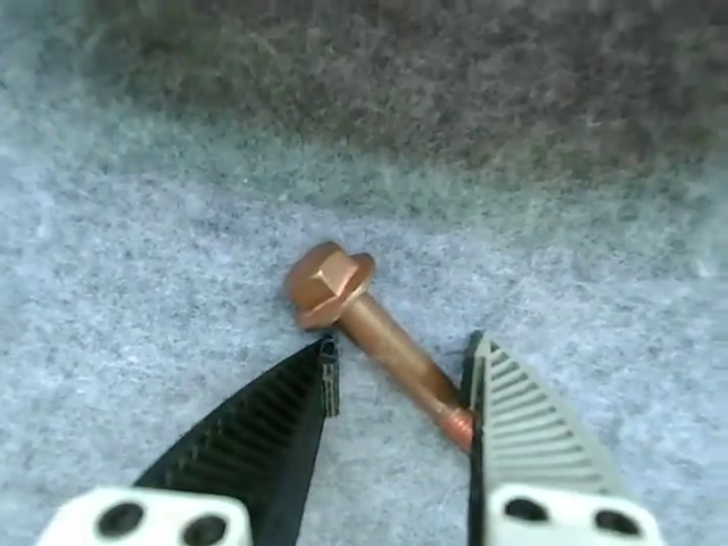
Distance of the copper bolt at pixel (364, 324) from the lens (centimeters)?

Approx. 10.6 cm.

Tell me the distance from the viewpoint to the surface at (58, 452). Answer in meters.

Approx. 0.121 m.

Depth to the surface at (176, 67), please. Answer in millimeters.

Approx. 91 mm.

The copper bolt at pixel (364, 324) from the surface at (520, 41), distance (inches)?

Approx. 2.3 in.

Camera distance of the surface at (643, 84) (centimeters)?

Approx. 9.2 cm.

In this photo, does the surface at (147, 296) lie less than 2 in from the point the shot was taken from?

Nope.

